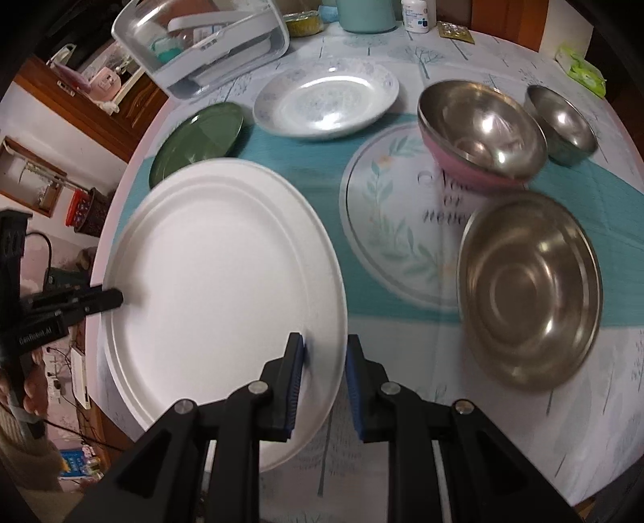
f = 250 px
(1) How far off is the round printed placemat at (395, 225) from whoever took this picture?
Solution: around 8.0 inches
(2) What's the camera's distance to the pink-sided steel bowl at (478, 133)?
Solution: around 6.5 inches
(3) Less than 4.4 inches from the camera: is that where the wide steel bowl at (529, 290) is? (yes/no)
Solution: no
(4) What's the camera's distance to the surface at (177, 252)?
Solution: around 6.3 inches
(5) Depth reading at the surface at (253, 371)?
Solution: around 5.5 inches
(6) What depth does the camera see the surface at (171, 433) at?
Solution: around 2.0 inches
(7) Can you tell me which is farther away, the surface at (305, 281) or the surface at (144, 384)?
Solution: the surface at (144, 384)
